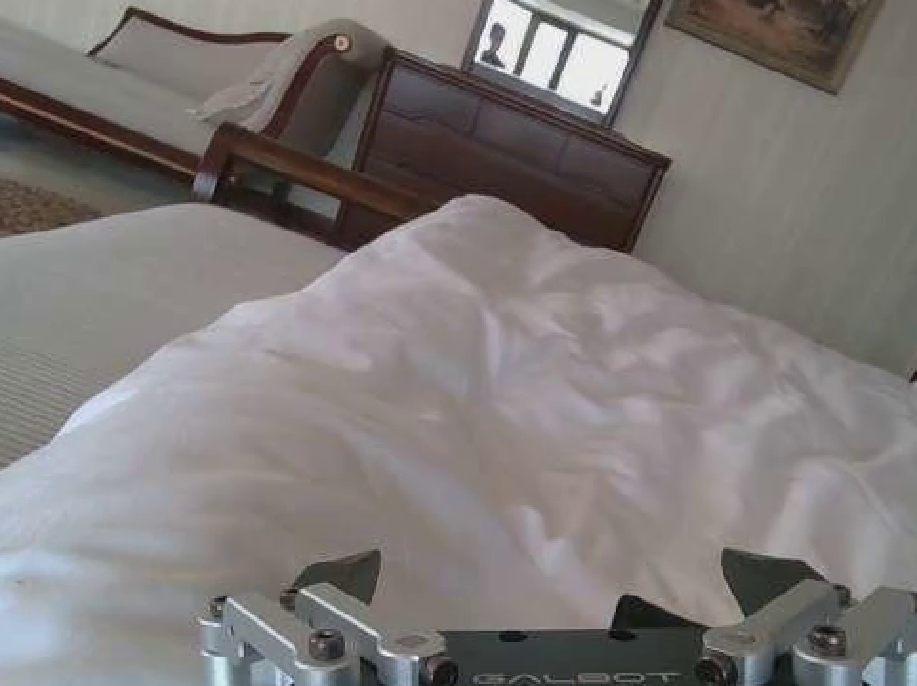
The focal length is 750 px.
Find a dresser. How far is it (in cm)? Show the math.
Position in the image: (447, 134)
Opposite edges: (371, 107), (646, 210)
Size in the image = sqrt((646 - 371)^2 + (210 - 107)^2) = 294 px
Real size: about 111.8 cm
Distance from the camera = focal length * real size / size in the image = 750 * 111.8 / 294 = 285.2 cm
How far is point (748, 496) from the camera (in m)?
0.531
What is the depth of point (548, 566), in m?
0.366
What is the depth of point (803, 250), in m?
3.425
